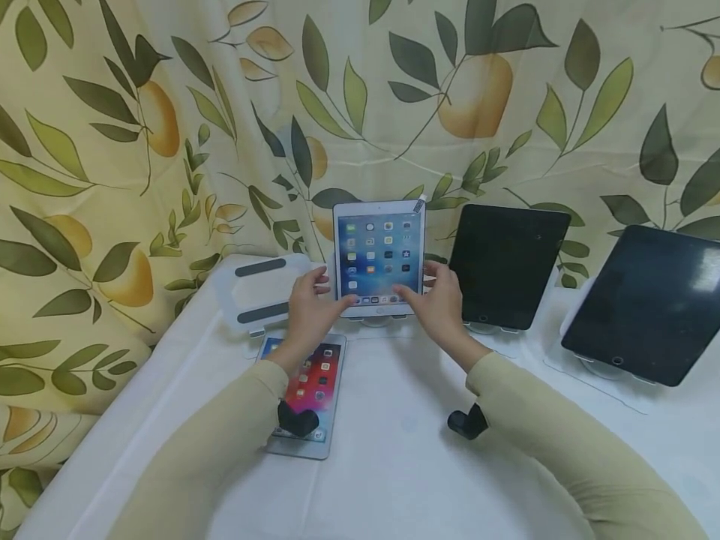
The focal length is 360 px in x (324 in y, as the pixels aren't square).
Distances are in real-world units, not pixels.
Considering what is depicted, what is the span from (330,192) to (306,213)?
0.242 feet

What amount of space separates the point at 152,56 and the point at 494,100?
47.4 centimetres

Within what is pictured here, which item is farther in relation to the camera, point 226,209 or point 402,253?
point 226,209

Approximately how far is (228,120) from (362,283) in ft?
1.16

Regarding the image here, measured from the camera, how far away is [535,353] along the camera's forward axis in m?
0.58

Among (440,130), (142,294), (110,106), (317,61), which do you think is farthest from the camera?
(142,294)

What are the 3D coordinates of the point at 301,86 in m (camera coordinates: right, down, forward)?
(-0.084, -0.288, 0.504)

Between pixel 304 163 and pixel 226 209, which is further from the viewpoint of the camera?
pixel 226 209

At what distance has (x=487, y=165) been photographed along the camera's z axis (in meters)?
0.53

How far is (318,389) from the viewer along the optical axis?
51.0cm

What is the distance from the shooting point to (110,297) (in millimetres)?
528

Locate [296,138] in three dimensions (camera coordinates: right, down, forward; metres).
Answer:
(-0.102, -0.234, 0.571)

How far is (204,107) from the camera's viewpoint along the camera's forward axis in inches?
22.04

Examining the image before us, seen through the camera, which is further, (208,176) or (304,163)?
(208,176)

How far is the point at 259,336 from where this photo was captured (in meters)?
0.57

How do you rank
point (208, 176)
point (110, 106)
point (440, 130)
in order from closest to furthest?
1. point (110, 106)
2. point (440, 130)
3. point (208, 176)

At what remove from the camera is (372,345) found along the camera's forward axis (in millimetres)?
577

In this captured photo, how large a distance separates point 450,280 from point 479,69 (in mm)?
300

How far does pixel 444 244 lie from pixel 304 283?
0.30 metres

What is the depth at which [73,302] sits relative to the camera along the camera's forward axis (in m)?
0.43

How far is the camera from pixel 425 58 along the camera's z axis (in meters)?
0.46

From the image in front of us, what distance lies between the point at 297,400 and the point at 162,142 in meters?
0.46

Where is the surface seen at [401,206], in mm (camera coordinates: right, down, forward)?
(58, -102, 525)
